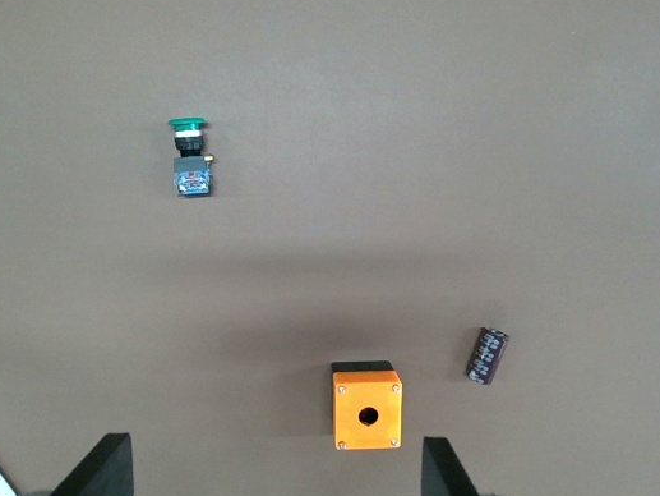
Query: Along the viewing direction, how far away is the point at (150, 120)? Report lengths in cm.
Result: 52.5 cm.
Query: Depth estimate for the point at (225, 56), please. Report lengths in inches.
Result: 20.5 in.
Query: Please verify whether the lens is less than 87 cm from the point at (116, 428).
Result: Yep.
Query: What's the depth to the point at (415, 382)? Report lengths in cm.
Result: 59.4 cm.
